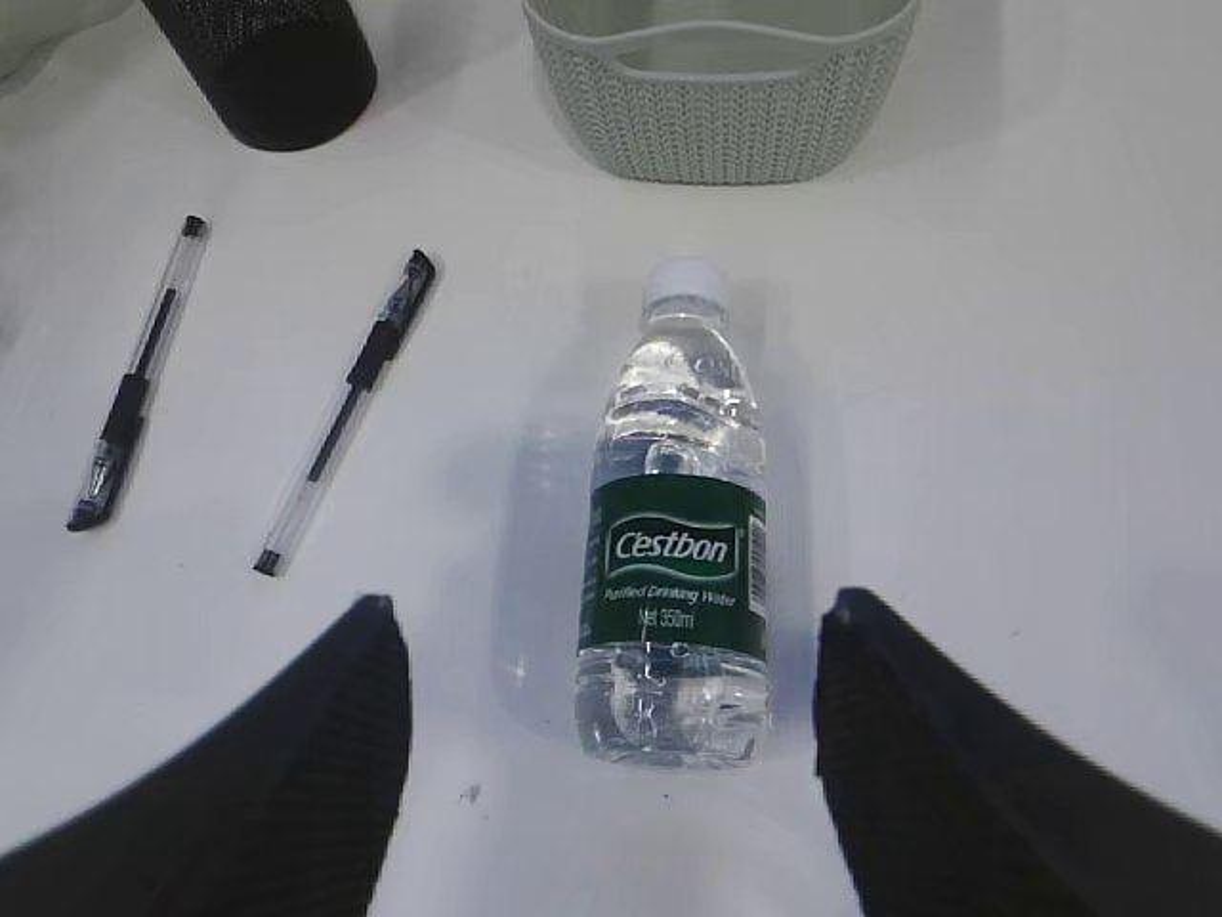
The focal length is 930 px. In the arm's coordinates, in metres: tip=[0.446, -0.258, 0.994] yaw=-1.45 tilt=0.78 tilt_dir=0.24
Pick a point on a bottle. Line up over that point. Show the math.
Bottle: pixel (673, 663)
Going straight down, the gripper lands at: (665, 700)
Error right in the image ≈ 0.002 m
Error up in the image ≈ 0.010 m
Image right, in the arm's axes = (cos(yaw), sin(yaw)) = (cos(-1.45), sin(-1.45)) = (0.121, -0.993)
Image up, in the arm's axes = (-sin(yaw), cos(yaw)) = (0.993, 0.121)
Move = error right × image right + error up × image up = 0.002 × (0.121, -0.993) + 0.010 × (0.993, 0.121) = (0.010, -0.001) m
Target = tip + move = (0.446, -0.258) + (0.010, -0.001) = (0.456, -0.259) m
Length of the move = √(0.010² + (-0.001)²) = 0.010 m
Lined up already (within 0.02 m)? 0.010 < 0.02, so yes
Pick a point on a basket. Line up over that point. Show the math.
Basket: pixel (676, 90)
Going straight down, the gripper lands at: (665, 700)
Error right in the image ≈ 0.011 m
Error up in the image ≈ 0.216 m
Image right, in the arm's axes = (cos(yaw), sin(yaw)) = (cos(-1.45), sin(-1.45)) = (0.121, -0.993)
Image up, in the arm's axes = (-sin(yaw), cos(yaw)) = (0.993, 0.121)
Move = error right × image right + error up × image up = 0.011 × (0.121, -0.993) + 0.216 × (0.993, 0.121) = (0.216, 0.015) m
Target = tip + move = (0.446, -0.258) + (0.216, 0.015) = (0.662, -0.243) m
Length of the move = √(0.216² + 0.015²) = 0.217 m
Lined up already (within 0.02 m)? 0.217 ≥ 0.02, so no
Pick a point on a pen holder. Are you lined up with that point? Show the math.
Pen holder: pixel (287, 71)
Going straight down, the gripper lands at: (665, 700)
Error right in the image ≈ -0.159 m
Error up in the image ≈ 0.272 m
Image right, in the arm's axes = (cos(yaw), sin(yaw)) = (cos(-1.45), sin(-1.45)) = (0.121, -0.993)
Image up, in the arm's axes = (-sin(yaw), cos(yaw)) = (0.993, 0.121)
Move = error right × image right + error up × image up = -0.159 × (0.121, -0.993) + 0.272 × (0.993, 0.121) = (0.251, 0.191) m
Target = tip + move = (0.446, -0.258) + (0.251, 0.191) = (0.697, -0.067) m
Length of the move = √(0.251² + 0.191²) = 0.315 m
Lined up (within 0.02 m)? 0.315 ≥ 0.02, so no
